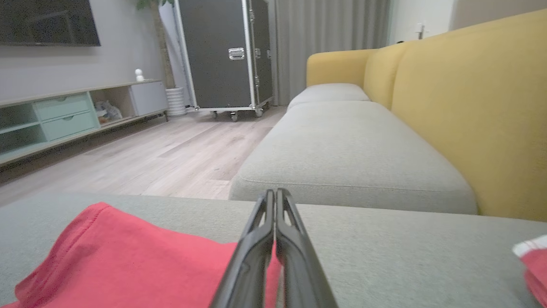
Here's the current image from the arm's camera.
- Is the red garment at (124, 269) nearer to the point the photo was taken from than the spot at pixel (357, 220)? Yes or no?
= yes
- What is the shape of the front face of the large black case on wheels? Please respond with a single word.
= Rectangular
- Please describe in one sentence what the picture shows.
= The picture shows a living room seen from behind a gripper, with red fabric lying on a grey surface in the foreground, a yellow and grey sofa on the right, a low cabinet beneath a wall-mounted screen on the left, and a large black case on wheels in the background.
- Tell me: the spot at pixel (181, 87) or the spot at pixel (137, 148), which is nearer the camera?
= spot at pixel (137, 148)
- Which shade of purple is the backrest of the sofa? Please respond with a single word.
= Yellow
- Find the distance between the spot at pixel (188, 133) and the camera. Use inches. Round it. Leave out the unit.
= 93
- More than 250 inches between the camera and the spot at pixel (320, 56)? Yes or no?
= no
